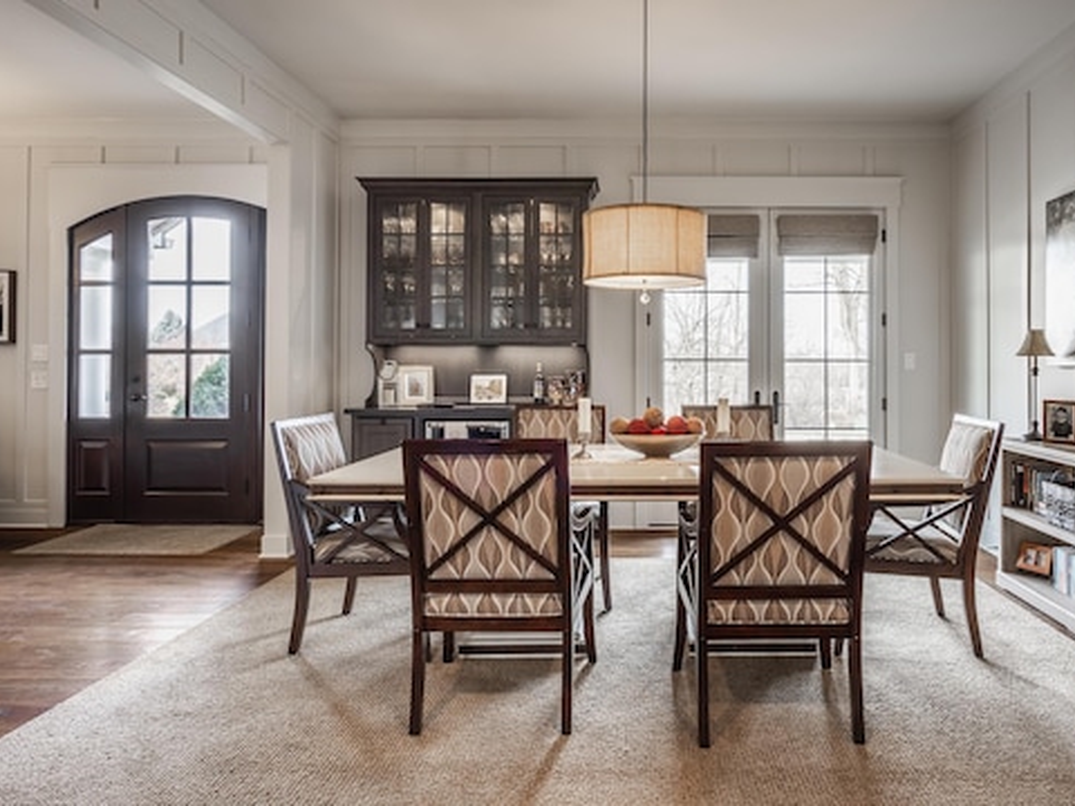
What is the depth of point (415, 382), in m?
5.242
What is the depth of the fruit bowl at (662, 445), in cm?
291.4
